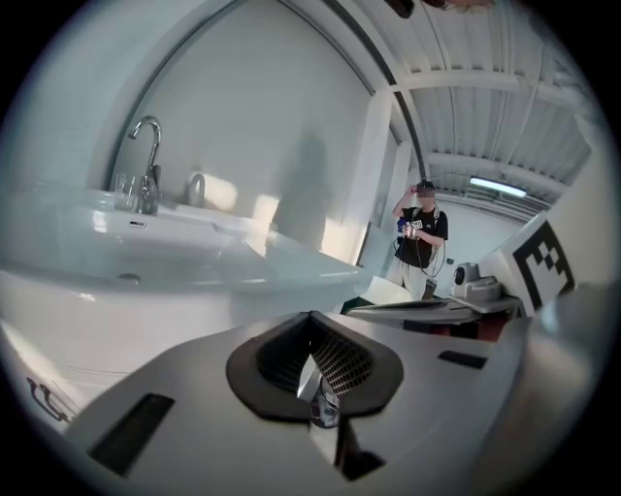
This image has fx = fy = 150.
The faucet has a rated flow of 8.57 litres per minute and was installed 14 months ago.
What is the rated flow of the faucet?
The faucet's rated flow is 8.57 litres per minute.
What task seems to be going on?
Possibly handling something at a sink
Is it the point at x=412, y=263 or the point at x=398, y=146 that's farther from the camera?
the point at x=398, y=146
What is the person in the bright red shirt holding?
The person's shirt is black, not bright red, and they seem to be holding a small device with cables.
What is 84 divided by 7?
84 divided by 7 is 12.
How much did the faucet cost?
I can't tell the faucet's price from the photo.
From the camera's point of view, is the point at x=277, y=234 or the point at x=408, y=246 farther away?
the point at x=408, y=246
